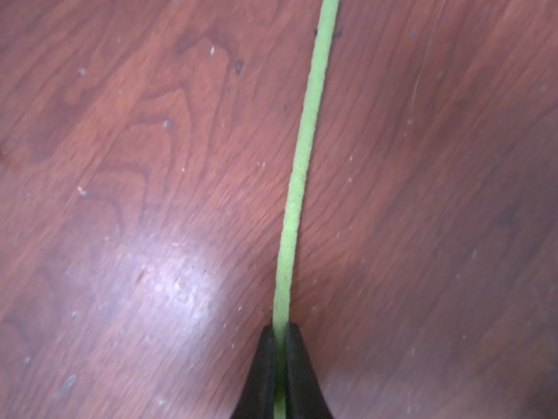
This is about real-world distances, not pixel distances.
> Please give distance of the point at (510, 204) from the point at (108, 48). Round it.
Approx. 0.18 m
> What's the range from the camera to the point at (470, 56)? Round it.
Approx. 0.10 m
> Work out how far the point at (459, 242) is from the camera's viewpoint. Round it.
Approx. 0.10 m
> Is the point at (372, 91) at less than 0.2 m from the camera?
Yes
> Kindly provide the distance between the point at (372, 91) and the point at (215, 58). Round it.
Approx. 0.07 m
